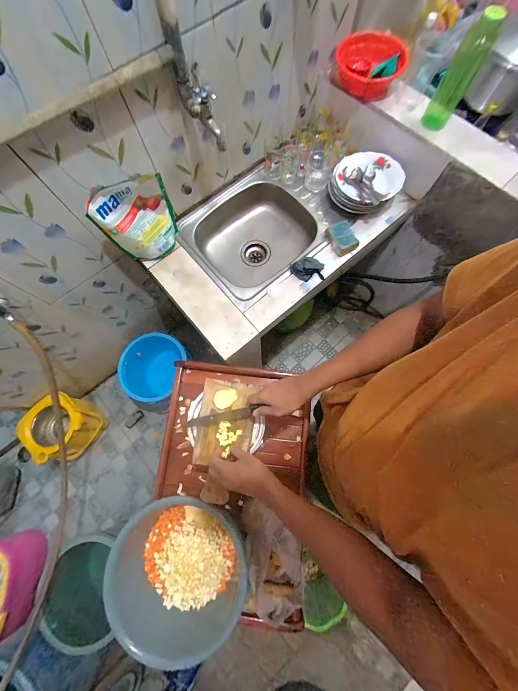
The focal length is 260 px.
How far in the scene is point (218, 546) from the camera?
0.666 m

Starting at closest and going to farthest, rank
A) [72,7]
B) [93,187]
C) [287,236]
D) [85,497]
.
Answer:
1. [72,7]
2. [93,187]
3. [287,236]
4. [85,497]

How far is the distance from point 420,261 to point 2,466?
2127 mm

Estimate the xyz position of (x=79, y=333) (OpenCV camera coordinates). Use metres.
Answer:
(-0.696, -0.046, 1.009)

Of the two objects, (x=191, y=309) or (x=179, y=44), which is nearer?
(x=179, y=44)

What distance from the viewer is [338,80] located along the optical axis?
2.716ft

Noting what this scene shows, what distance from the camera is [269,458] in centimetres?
76.1

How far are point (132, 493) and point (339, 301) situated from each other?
4.902 feet

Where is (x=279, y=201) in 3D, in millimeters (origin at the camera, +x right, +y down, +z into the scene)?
(77, -534, 970)

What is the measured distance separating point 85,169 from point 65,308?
0.459m

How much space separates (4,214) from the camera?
1.873 ft

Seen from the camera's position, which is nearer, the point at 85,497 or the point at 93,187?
the point at 93,187

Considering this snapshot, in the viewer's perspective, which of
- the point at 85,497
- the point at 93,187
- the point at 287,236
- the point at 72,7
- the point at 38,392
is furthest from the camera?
the point at 85,497

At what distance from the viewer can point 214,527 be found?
2.246 ft

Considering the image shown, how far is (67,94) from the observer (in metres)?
0.480

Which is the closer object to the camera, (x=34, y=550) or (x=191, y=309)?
(x=191, y=309)

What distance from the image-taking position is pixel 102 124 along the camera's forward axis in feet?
1.833

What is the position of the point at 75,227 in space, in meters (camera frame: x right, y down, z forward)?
(-0.487, -0.314, 0.693)

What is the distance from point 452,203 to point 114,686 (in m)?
2.064

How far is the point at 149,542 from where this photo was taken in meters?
0.672

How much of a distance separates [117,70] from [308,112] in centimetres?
66.6

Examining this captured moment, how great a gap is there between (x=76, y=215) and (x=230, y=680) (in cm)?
173.0

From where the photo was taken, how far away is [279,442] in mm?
775
